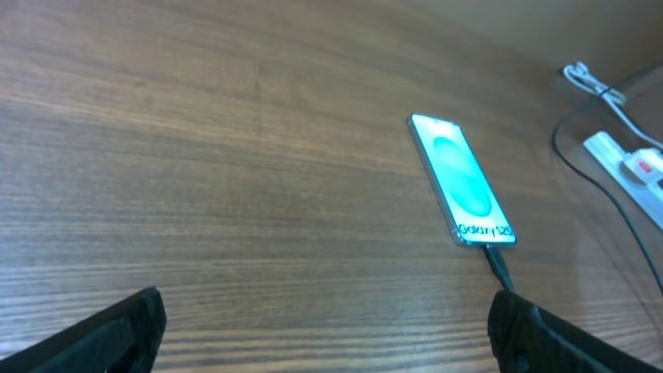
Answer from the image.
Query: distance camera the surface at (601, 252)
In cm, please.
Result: Looks like 36.9cm.
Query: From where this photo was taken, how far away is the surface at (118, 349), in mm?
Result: The depth is 75mm.
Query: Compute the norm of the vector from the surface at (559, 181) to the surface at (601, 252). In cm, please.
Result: About 9.8cm apart.
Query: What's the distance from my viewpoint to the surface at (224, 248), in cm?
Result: 18.6cm from the camera.
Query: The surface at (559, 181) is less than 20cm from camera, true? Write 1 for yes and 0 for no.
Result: 0
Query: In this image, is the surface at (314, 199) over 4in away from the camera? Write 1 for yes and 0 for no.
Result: 1
